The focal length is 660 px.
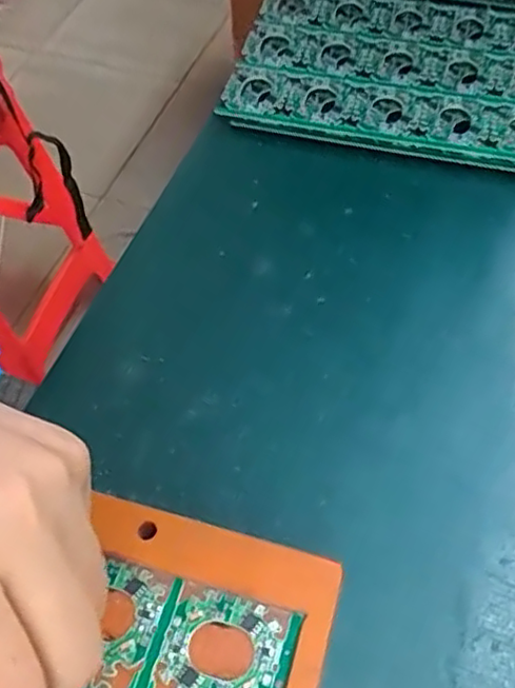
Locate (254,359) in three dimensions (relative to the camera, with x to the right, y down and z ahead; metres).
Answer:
(-0.001, 0.006, 0.268)

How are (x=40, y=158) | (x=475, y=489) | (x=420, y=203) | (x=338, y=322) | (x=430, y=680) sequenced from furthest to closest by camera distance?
1. (x=40, y=158)
2. (x=420, y=203)
3. (x=338, y=322)
4. (x=475, y=489)
5. (x=430, y=680)

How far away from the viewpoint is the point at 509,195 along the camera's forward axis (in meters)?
0.317

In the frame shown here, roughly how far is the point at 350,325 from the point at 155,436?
0.094m

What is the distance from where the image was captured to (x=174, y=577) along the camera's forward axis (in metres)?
0.213

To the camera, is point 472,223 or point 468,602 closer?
point 468,602

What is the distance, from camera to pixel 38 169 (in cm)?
94.3

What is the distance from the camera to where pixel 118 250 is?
1234 millimetres

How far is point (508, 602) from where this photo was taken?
21.6 centimetres

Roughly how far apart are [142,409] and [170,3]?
1704mm

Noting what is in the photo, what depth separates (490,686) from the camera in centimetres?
20.3

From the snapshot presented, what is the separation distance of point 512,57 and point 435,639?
0.300 m

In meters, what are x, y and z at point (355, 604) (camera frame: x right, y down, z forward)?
(0.033, 0.086, 0.217)

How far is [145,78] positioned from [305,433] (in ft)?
4.828

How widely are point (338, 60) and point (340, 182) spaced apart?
0.084m

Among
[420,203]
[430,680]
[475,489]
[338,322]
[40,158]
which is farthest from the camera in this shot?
[40,158]

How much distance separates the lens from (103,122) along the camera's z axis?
1595mm

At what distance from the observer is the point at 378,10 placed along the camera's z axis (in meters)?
0.375

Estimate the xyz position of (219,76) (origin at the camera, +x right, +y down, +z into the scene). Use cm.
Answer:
(-8.8, -62.4, 153.9)

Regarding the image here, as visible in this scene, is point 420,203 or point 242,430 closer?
point 242,430

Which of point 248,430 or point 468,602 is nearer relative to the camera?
point 468,602

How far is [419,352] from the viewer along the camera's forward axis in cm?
27.1

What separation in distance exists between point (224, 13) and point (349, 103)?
4.622 feet
